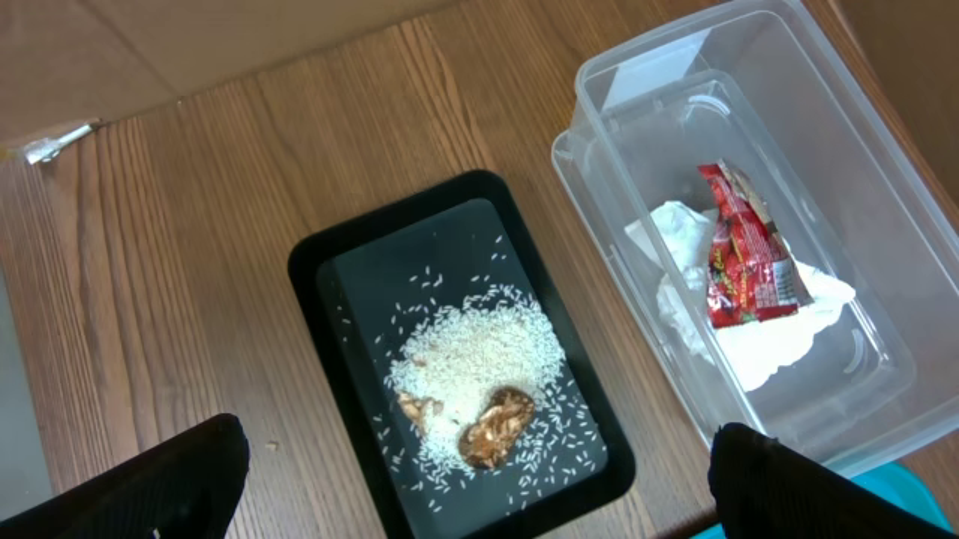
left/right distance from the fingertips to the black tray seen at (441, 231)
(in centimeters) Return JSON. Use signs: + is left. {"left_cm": 3.5}
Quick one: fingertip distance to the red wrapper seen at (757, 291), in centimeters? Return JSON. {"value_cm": 33.5}
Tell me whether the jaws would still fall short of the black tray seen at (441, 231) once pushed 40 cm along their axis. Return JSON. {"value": false}
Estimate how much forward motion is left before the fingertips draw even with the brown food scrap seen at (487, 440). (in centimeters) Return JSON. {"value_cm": 21.2}
